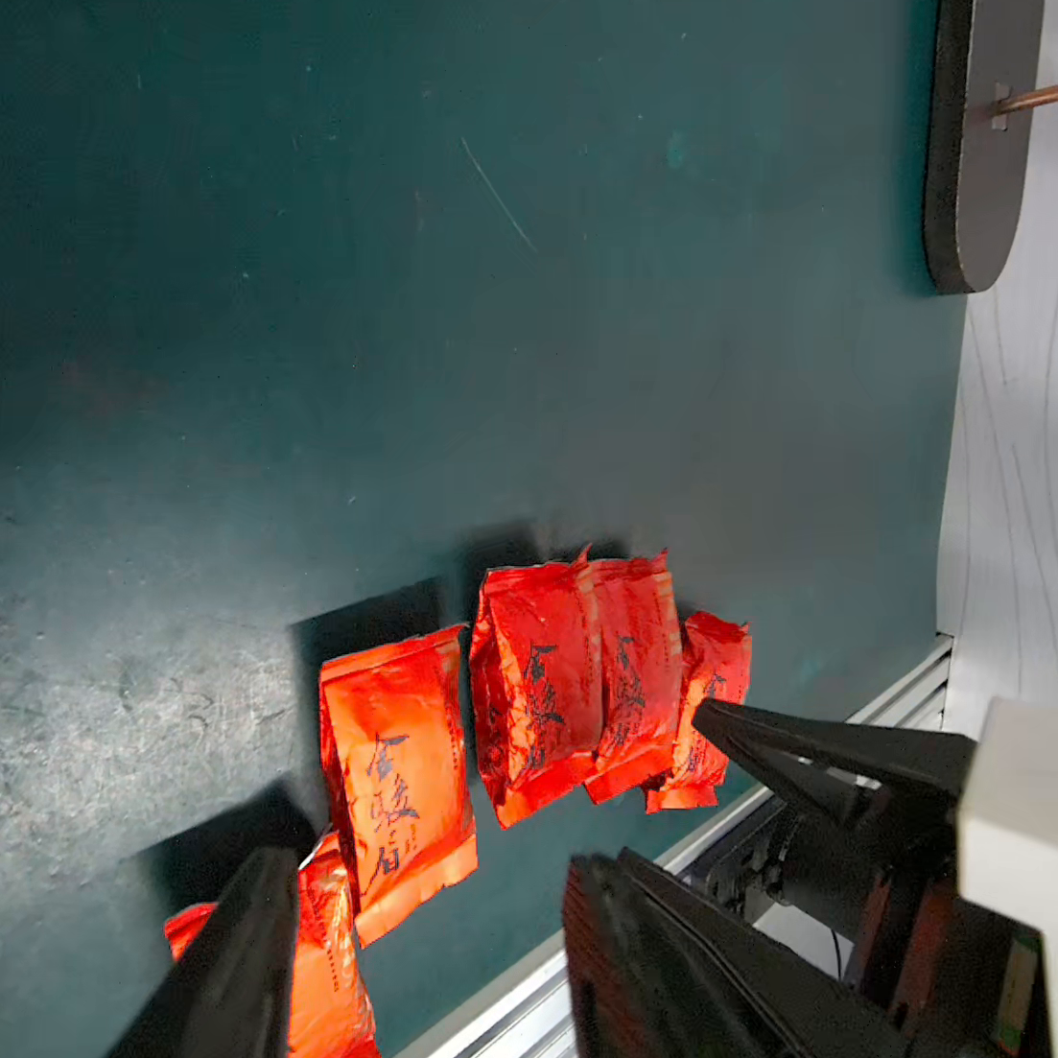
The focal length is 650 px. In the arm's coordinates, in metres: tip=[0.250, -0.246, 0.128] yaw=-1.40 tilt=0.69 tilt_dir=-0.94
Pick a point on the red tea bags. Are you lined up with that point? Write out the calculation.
Red tea bags: pixel (395, 759)
Spot straight below the gripper: (197, 651)
Error right in the image ≈ 0.055 m
Error up in the image ≈ -0.042 m
Image right, in the arm's axes = (cos(yaw), sin(yaw)) = (cos(-1.40), sin(-1.40)) = (0.170, -0.985)
Image up, in the arm's axes = (-sin(yaw), cos(yaw)) = (0.985, 0.170)
Move = error right × image right + error up × image up = 0.055 × (0.170, -0.985) + (-0.042) × (0.985, 0.170) = (-0.032, -0.061) m
Target = tip + move = (0.250, -0.246) + (-0.032, -0.061) = (0.218, -0.307) m
Distance to move = √((-0.032)² + (-0.061)²) = 0.069 m
Lined up (within 0.02 m)? 0.069 ≥ 0.02, so no
